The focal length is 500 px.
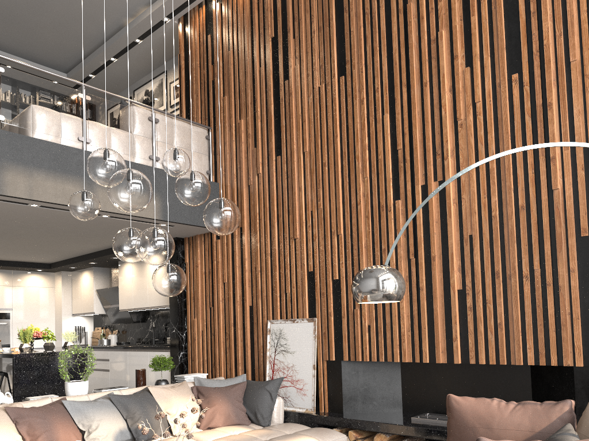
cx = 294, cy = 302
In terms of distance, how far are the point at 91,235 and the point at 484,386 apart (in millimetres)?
5087

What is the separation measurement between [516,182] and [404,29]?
188cm

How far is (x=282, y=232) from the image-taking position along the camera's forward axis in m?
5.73

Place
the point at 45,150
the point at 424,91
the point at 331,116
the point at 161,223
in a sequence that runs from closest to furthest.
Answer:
the point at 424,91 < the point at 45,150 < the point at 331,116 < the point at 161,223

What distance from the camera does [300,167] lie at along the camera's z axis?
5.53 meters

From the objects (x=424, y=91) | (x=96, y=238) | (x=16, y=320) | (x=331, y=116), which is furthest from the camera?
(x=16, y=320)

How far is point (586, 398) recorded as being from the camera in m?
3.69

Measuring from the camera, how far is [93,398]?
4618mm

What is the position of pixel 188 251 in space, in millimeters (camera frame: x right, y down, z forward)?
(-1449, -695, 6914)

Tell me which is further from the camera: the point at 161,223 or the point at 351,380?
the point at 161,223

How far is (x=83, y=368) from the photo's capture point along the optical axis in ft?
21.7

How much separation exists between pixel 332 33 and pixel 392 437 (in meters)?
4.16

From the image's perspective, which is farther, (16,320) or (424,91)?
(16,320)

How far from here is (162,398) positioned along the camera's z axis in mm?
4879

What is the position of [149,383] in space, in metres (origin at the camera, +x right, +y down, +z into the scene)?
(-2.11, 1.19, 7.31)

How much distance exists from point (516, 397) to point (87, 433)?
146 inches

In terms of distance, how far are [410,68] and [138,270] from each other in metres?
5.06

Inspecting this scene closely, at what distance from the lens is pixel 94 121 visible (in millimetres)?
5337

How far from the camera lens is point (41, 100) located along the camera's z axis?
4.93 m

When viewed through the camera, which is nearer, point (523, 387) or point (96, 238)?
point (523, 387)

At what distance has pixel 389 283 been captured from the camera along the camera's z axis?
2850 mm

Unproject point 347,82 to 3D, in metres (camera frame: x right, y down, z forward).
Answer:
(0.54, -2.24, 5.14)

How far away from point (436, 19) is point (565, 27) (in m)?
1.14
